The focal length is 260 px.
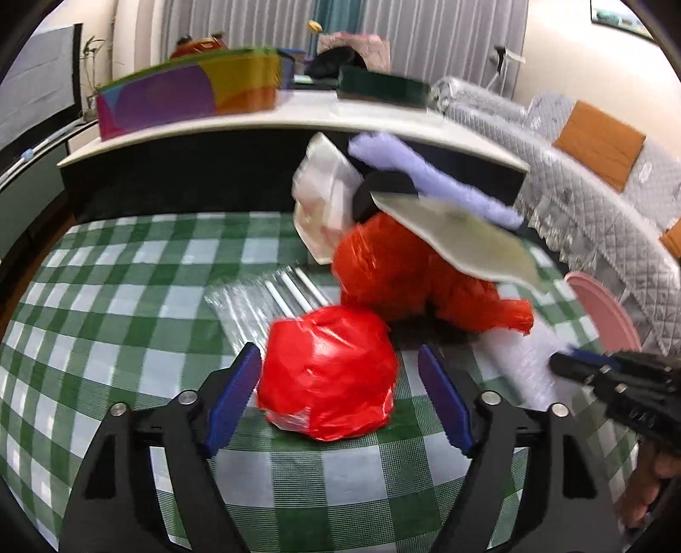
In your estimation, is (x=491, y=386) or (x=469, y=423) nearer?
(x=469, y=423)

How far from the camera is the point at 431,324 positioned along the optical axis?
0.186 metres

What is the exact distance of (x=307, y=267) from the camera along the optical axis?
21.5cm

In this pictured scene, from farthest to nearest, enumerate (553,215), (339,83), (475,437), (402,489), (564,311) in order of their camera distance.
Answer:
(553,215) > (339,83) > (564,311) > (402,489) > (475,437)

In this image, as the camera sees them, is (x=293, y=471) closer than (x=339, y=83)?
Yes

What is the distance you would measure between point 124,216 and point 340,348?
303mm

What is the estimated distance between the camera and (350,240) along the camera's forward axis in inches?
5.55

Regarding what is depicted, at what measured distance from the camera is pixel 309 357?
123 millimetres

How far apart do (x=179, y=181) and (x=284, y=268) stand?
0.148m

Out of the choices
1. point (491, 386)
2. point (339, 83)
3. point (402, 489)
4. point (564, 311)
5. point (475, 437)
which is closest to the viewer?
point (475, 437)

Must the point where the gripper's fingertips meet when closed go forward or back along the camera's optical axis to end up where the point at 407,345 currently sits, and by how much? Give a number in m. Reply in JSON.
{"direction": "forward", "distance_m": 0.041}

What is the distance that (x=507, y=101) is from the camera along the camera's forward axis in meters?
1.229

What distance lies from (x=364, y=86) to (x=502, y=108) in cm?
166.4

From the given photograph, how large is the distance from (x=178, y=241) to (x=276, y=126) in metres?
0.143

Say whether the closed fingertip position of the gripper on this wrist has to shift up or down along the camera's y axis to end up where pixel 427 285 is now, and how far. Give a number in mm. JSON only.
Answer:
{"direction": "up", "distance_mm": 30}

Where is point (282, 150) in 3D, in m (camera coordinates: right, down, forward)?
(-0.052, -0.114, 0.212)

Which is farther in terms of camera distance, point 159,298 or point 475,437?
point 159,298

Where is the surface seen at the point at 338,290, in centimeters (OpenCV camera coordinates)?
(-0.2, 1.0, 20.1)

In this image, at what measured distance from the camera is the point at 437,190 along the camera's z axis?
0.534 feet

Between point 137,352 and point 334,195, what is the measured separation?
0.186 metres

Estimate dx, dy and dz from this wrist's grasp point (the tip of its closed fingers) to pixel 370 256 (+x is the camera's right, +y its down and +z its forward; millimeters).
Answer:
(15, -46, 3)

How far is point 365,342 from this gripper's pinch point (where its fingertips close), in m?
0.013

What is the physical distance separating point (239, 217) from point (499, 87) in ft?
7.716

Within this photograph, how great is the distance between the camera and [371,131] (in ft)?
0.675

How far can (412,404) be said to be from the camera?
14.1cm

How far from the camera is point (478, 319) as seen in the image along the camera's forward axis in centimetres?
14.7

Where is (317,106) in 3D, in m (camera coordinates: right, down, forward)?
(-0.028, -0.206, 0.268)
